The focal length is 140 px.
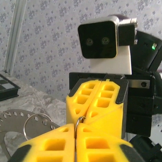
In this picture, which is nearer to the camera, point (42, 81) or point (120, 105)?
point (120, 105)

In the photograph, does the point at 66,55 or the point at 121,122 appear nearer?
the point at 121,122

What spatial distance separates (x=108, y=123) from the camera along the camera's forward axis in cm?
10.2

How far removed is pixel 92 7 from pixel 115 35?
596 mm

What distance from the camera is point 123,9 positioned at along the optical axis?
2.039 ft

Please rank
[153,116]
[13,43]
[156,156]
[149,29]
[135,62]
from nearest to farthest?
1. [135,62]
2. [156,156]
3. [149,29]
4. [153,116]
5. [13,43]

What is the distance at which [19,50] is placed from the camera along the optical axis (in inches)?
31.59

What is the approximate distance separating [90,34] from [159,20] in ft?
1.95

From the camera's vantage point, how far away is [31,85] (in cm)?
83.2

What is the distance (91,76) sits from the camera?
0.17 metres

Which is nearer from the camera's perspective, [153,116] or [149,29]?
[149,29]

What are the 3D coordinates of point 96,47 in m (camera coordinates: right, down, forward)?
(0.017, -0.037, 0.154)

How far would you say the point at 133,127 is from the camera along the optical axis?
0.518 feet

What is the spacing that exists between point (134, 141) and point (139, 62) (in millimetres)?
278

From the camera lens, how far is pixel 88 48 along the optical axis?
15.7 cm

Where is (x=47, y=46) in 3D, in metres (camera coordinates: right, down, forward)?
(-0.190, -0.195, 0.752)

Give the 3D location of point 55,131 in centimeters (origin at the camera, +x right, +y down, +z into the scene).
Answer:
(-1.4, 2.9, 7.6)

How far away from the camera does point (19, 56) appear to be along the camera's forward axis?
81.2 centimetres

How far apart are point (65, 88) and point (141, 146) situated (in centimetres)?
49.7

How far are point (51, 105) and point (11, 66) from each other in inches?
16.26

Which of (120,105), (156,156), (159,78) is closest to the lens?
(120,105)

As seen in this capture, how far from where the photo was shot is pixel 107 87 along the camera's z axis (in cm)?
13.5

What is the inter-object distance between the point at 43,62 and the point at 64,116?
0.36 meters
